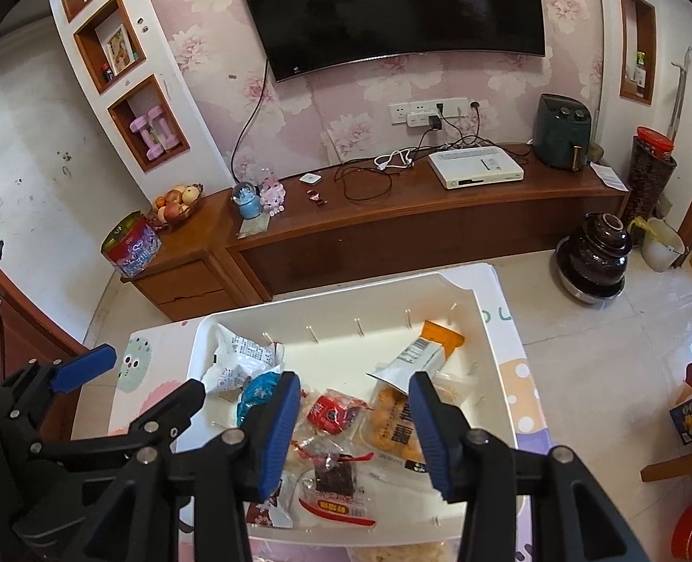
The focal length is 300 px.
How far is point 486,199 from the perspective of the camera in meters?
0.936

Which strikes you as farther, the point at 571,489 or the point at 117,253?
the point at 117,253

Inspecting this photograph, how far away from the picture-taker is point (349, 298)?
31.5 cm

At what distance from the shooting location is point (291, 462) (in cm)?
25.5

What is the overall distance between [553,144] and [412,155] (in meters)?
0.610

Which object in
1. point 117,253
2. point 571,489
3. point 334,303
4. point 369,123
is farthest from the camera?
point 369,123

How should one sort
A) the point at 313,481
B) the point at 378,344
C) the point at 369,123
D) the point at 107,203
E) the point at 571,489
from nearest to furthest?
the point at 571,489 → the point at 313,481 → the point at 378,344 → the point at 369,123 → the point at 107,203

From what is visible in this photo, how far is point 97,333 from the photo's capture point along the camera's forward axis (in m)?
1.584

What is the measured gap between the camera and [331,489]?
229 mm

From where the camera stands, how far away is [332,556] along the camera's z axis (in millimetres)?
204

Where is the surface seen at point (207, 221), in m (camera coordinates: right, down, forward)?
(-0.524, -0.229, 1.036)

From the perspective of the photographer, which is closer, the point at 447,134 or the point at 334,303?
the point at 334,303

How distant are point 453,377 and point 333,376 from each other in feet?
0.453

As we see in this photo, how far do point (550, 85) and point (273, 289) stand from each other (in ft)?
5.203

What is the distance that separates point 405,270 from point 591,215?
0.824m

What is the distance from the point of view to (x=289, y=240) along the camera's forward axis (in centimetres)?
109.0

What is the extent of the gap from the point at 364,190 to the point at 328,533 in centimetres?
106.5

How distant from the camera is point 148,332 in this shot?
0.474 meters

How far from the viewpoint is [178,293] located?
3.575 feet

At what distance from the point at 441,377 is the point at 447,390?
0.017 metres

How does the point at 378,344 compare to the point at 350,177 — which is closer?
the point at 378,344

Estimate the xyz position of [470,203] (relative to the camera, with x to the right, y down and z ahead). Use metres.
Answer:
(0.426, -0.274, 0.952)

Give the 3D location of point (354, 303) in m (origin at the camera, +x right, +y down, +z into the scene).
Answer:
(0.009, 0.025, 0.323)
